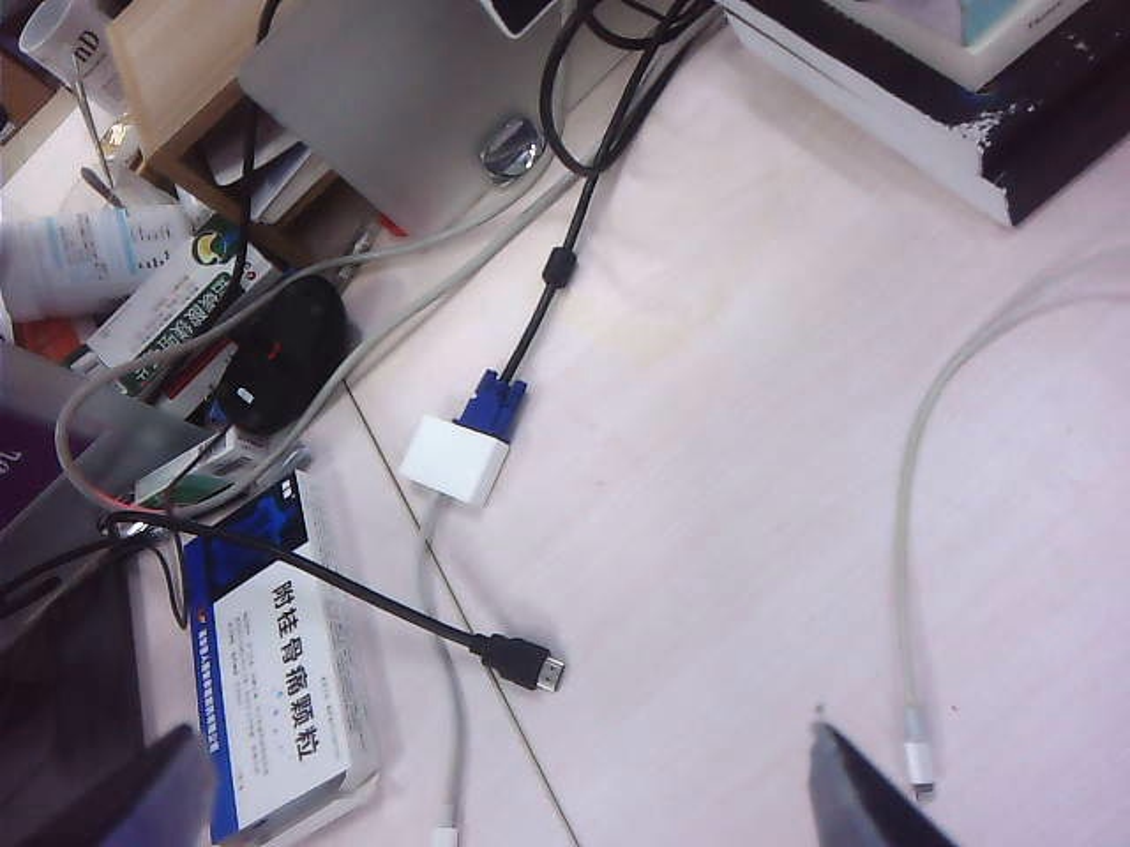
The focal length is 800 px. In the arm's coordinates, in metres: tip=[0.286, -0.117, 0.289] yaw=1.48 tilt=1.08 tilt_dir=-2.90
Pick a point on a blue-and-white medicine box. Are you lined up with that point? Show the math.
Blue-and-white medicine box: at (285, 678)
Where the gripper would land if lowered straight down: (920, 827)
Gap right in the image: about -0.308 m
Gap up in the image: about 0.068 m
Image right, in the arm's axes = (cos(yaw), sin(yaw)) = (cos(1.48), sin(1.48)) = (0.091, 0.996)
Image up, in the arm's axes = (-sin(yaw), cos(yaw)) = (-0.996, 0.091)
Move = gap right * image right + gap up * image up = -0.308 * (0.091, 0.996) + 0.068 * (-0.996, 0.091) = (-0.096, -0.301) m
New position = tip + move = (0.286, -0.117) + (-0.096, -0.301) = (0.190, -0.418) m
Distance to move = sqrt((-0.096)^2 + (-0.301)^2) = 0.316 m
Lined up (within 0.02 m)? 0.316 >= 0.02, so no
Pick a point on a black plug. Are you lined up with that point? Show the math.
Black plug: at (521, 662)
Where the gripper would land if lowered straight down: (920, 827)
Gap right in the image: about -0.165 m
Gap up in the image: about 0.068 m
Image right, in the arm's axes = (cos(yaw), sin(yaw)) = (cos(1.48), sin(1.48)) = (0.091, 0.996)
Image up, in the arm's axes = (-sin(yaw), cos(yaw)) = (-0.996, 0.091)
Move = gap right * image right + gap up * image up = -0.165 * (0.091, 0.996) + 0.068 * (-0.996, 0.091) = (-0.083, -0.158) m
New position = tip + move = (0.286, -0.117) + (-0.083, -0.158) = (0.203, -0.275) m
Distance to move = sqrt((-0.083)^2 + (-0.158)^2) = 0.178 m
Lined up (within 0.02 m)? 0.178 >= 0.02, so no
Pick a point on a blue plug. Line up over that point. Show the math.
Blue plug: at (491, 406)
Where the gripper would land if lowered straight down: (920, 827)
Gap right in the image: about -0.189 m
Gap up in the image: about 0.210 m
Image right, in the arm's axes = (cos(yaw), sin(yaw)) = (cos(1.48), sin(1.48)) = (0.091, 0.996)
Image up, in the arm's axes = (-sin(yaw), cos(yaw)) = (-0.996, 0.091)
Move = gap right * image right + gap up * image up = -0.189 * (0.091, 0.996) + 0.210 * (-0.996, 0.091) = (-0.226, -0.169) m
New position = tip + move = (0.286, -0.117) + (-0.226, -0.169) = (0.060, -0.286) m
Distance to move = sqrt((-0.226)^2 + (-0.169)^2) = 0.282 m
Lined up before the move (within 0.02 m)? 0.282 >= 0.02, so no
